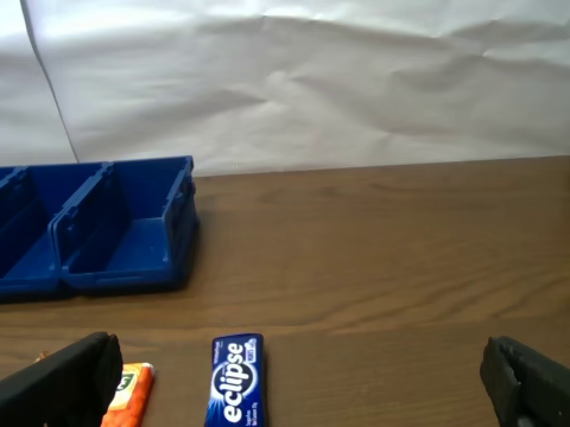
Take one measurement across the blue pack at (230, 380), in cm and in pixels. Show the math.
Actual span ≈ 3.6 cm
Edges: (211, 380), (265, 380)
Span in pixels = 265 - 211 = 54 px
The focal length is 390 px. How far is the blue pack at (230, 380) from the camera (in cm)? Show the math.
Depth = focal length * actual span / span in pixels = 390 * 3.6 / 54 = 26.0 cm
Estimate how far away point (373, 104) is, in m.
0.578
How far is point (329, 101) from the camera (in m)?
0.570
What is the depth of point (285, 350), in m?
0.310
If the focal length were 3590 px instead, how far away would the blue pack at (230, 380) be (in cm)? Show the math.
Depth = focal length * actual span / span in pixels = 3590 * 3.6 / 54 = 239.3 cm
